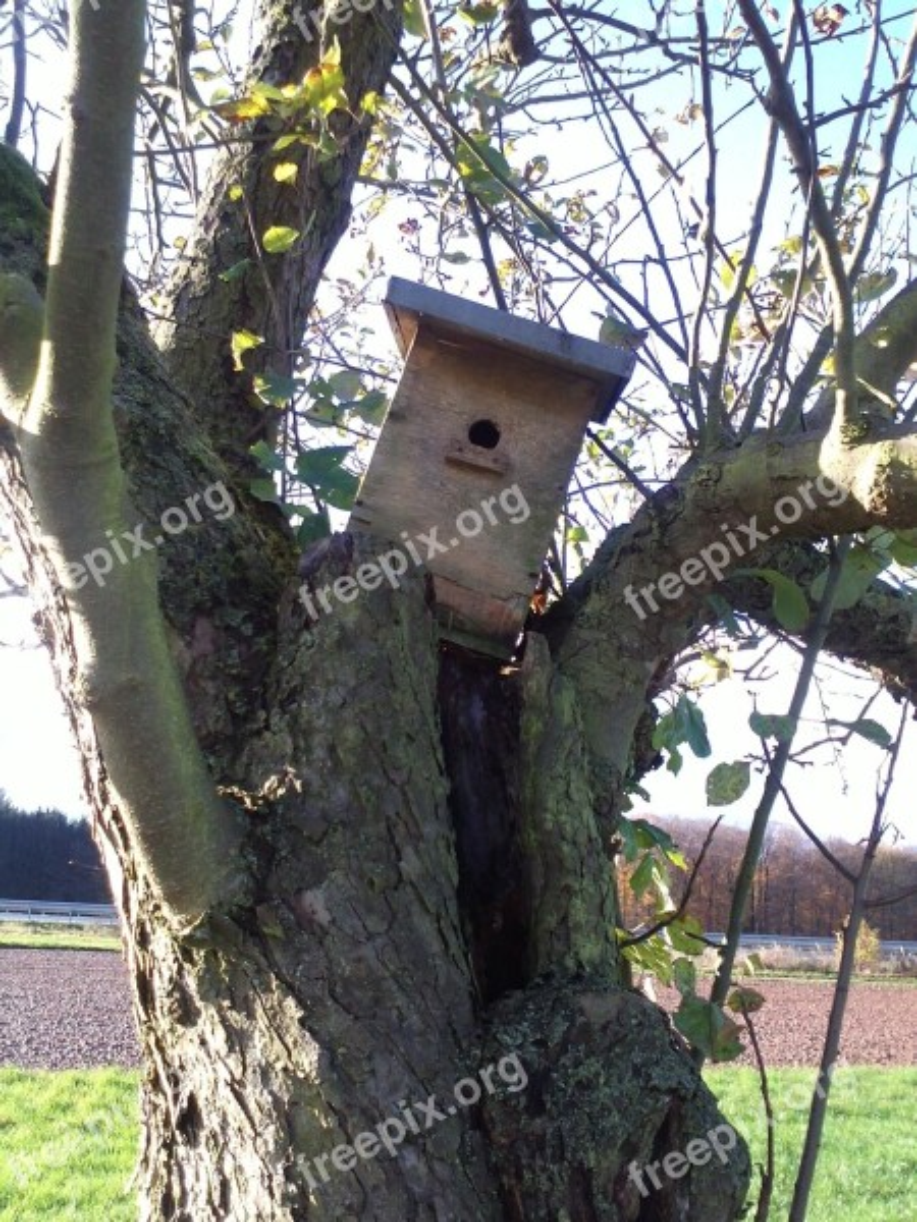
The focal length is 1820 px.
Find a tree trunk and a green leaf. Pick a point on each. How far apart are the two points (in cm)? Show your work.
Tree trunk: pixel (402, 970), depth ≈ 123.5 cm
Green leaf: pixel (850, 577), depth ≈ 140.7 cm
Difference across the image ≈ 43.6 cm
Depth difference = 140.7 - 123.5 = 17.2 cm
Distance = √(difference across the image² + depth difference²) = √(43.6² + 17.2²) = 46.9 cm
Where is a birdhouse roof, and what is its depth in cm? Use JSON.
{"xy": [508, 337], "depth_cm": 149.9}
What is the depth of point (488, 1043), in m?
1.236
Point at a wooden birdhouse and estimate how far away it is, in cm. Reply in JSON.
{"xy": [479, 451], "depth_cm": 154.7}
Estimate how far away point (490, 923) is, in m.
1.364
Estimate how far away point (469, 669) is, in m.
1.499
